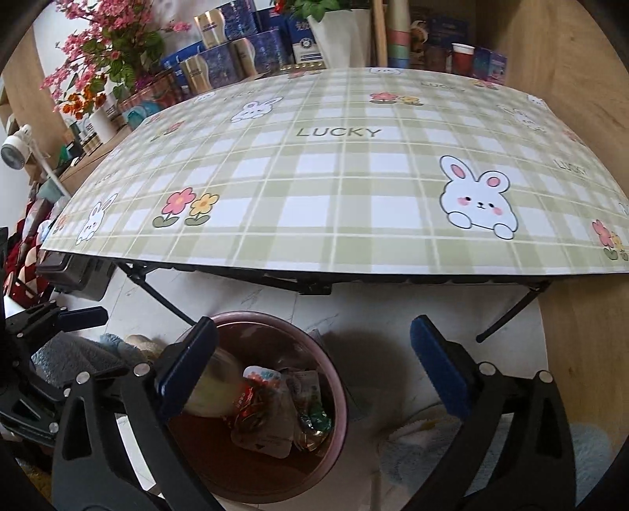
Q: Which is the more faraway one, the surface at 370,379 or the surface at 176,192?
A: the surface at 370,379
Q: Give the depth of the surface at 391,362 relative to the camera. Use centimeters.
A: roughly 54 centimetres
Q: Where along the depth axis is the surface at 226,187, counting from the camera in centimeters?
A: roughly 21 centimetres
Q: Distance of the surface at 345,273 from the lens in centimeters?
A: roughly 14 centimetres
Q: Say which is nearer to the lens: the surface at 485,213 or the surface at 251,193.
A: the surface at 485,213
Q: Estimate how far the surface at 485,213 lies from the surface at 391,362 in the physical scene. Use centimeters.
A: roughly 50 centimetres
